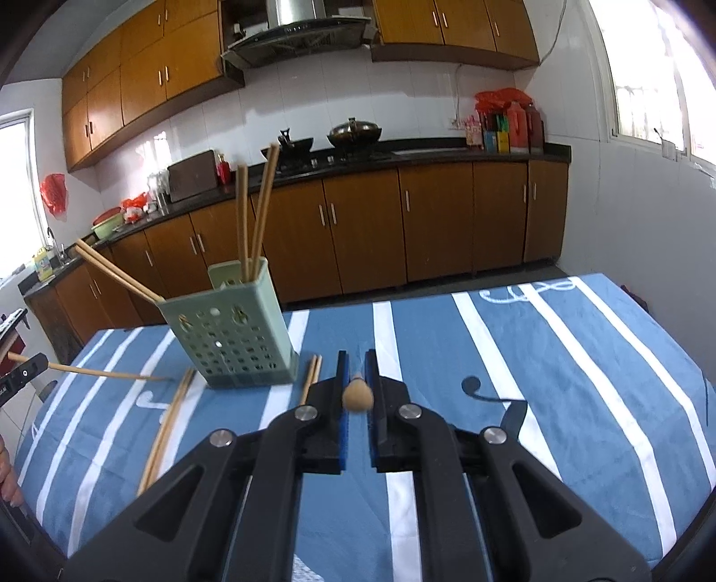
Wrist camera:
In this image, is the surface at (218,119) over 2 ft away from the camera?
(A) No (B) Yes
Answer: (B) Yes
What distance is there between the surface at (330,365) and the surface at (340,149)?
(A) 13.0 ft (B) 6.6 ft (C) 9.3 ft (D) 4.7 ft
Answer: (D) 4.7 ft
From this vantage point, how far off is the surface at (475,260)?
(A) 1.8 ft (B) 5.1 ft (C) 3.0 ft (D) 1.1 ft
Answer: (B) 5.1 ft
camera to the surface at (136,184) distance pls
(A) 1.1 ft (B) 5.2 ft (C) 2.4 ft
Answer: (B) 5.2 ft
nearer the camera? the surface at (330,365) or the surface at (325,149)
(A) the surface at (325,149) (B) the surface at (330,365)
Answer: (B) the surface at (330,365)
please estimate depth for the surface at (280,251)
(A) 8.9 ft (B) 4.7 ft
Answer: (B) 4.7 ft
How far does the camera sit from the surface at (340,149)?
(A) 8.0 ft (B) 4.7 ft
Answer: (B) 4.7 ft
